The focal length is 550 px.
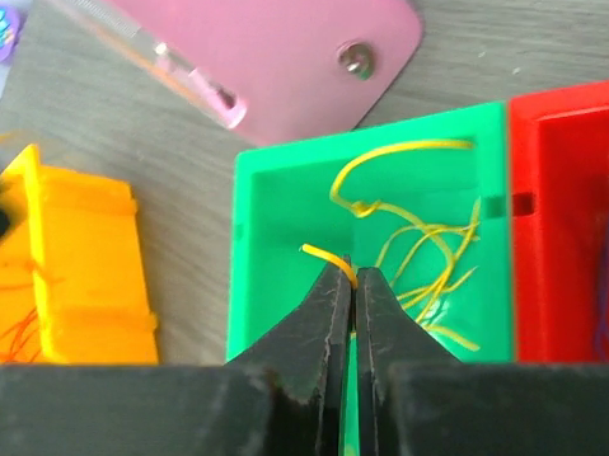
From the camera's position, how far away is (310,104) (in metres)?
0.28

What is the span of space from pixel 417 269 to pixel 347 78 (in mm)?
102

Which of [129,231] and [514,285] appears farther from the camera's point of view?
[129,231]

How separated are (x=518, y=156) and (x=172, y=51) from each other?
0.16 metres

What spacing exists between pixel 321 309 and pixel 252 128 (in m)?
0.18

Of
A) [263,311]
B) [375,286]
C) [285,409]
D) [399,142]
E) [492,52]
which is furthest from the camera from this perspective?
[492,52]

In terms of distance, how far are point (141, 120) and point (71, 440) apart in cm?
43.1

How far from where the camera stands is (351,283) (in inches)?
4.85

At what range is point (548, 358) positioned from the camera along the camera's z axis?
0.15 m

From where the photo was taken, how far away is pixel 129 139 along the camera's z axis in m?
0.45

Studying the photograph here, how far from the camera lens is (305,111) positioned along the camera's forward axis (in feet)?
0.92

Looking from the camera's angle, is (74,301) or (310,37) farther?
(74,301)

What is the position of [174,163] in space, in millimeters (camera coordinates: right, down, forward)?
(-92, -47, 405)

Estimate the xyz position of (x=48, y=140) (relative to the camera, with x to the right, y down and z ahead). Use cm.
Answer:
(-23.3, -8.1, 52.9)

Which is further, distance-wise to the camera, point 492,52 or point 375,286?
point 492,52

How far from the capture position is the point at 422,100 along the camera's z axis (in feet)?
0.91

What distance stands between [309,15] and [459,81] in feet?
0.27

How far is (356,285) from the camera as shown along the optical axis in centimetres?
12.2

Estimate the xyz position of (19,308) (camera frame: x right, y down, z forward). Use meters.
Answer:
(-0.208, 0.058, 0.428)

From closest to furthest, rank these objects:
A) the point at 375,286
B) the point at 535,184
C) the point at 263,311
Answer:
the point at 375,286 < the point at 535,184 < the point at 263,311

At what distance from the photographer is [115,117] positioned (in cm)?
46.4

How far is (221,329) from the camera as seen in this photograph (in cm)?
35.2

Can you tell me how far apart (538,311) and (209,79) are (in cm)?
17.5
